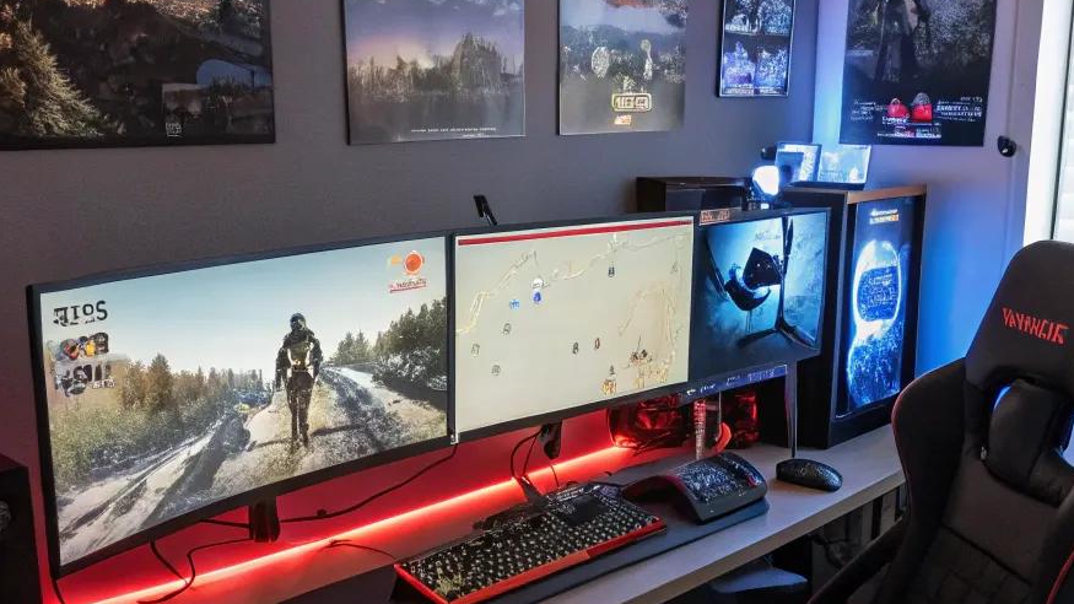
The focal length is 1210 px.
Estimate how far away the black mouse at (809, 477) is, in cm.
235.9
